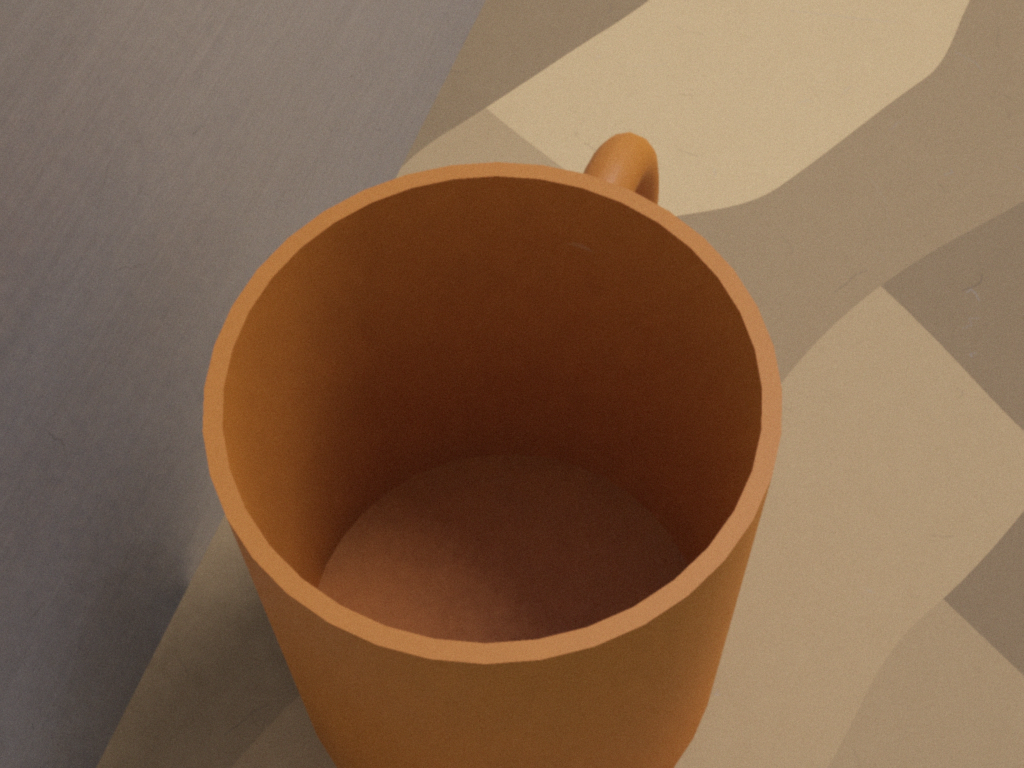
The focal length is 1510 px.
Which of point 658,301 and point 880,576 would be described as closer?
point 658,301

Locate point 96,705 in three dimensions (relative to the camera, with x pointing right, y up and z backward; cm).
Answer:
(-8.2, -6.3, -29.6)

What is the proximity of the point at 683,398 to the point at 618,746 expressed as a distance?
0.065 meters

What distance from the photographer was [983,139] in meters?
0.384

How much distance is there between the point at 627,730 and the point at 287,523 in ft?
0.255

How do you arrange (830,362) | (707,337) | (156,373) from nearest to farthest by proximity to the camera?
1. (707,337)
2. (156,373)
3. (830,362)

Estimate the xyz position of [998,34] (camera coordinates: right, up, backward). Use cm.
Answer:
(13.0, 9.3, -40.3)

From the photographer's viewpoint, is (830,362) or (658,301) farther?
(830,362)

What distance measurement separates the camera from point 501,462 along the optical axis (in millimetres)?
335

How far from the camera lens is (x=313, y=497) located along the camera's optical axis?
0.981 feet

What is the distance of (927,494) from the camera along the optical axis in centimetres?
33.3

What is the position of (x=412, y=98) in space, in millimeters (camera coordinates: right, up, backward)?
(-25, 71, -376)

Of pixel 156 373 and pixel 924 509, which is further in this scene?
pixel 924 509

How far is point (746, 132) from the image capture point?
15.23 inches

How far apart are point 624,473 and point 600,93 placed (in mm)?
119

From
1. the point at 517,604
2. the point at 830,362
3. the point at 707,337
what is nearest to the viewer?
the point at 707,337

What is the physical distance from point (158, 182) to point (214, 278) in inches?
1.47

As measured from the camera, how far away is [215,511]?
32.8 centimetres

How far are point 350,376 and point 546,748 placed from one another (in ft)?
0.268

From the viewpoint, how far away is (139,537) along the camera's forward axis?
292 millimetres

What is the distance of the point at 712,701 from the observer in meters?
0.310

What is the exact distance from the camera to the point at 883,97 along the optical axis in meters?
0.392

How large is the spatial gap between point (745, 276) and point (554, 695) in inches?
6.57
